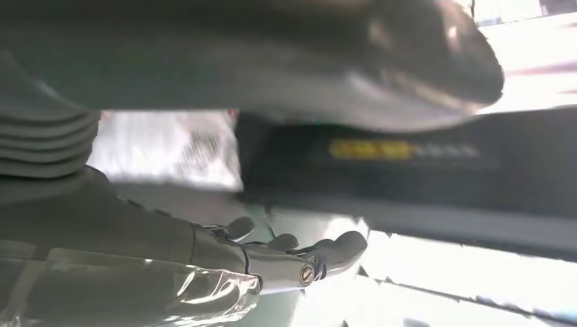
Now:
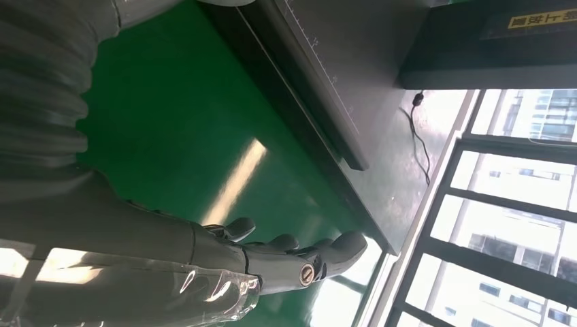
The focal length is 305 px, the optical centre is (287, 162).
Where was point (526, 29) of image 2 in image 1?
[386, 159]
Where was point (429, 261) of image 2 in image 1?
out of view
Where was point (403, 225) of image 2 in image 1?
out of view
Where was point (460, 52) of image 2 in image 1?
[324, 180]
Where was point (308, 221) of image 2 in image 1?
out of view
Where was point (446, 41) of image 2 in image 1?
[313, 165]
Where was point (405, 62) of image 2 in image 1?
[270, 186]
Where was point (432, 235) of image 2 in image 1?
out of view
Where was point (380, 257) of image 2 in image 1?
out of view
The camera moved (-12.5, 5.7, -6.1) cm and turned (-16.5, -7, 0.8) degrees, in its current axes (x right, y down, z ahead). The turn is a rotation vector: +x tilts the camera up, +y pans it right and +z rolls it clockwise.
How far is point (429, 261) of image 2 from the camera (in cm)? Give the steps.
Match in image 1: out of view, so can't triangulate
Depth by eye ≈ 156.7 cm
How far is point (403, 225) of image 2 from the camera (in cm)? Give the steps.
Match in image 1: out of view, so can't triangulate
Depth by eye ≈ 53.4 cm
